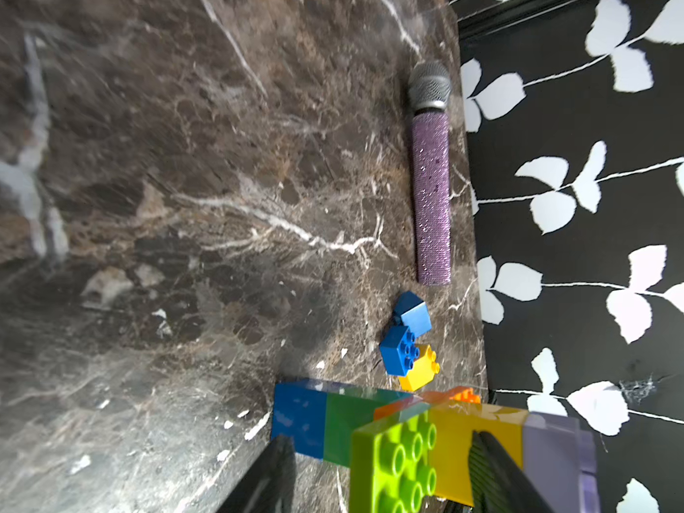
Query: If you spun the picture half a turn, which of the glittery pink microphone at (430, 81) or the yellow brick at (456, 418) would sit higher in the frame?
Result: the yellow brick
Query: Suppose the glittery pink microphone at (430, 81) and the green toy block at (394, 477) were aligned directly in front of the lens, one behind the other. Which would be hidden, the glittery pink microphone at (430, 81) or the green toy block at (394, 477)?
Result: the glittery pink microphone
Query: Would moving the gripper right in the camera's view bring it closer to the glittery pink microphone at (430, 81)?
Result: yes
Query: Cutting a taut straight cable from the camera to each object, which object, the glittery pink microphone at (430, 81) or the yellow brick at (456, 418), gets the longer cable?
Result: the glittery pink microphone
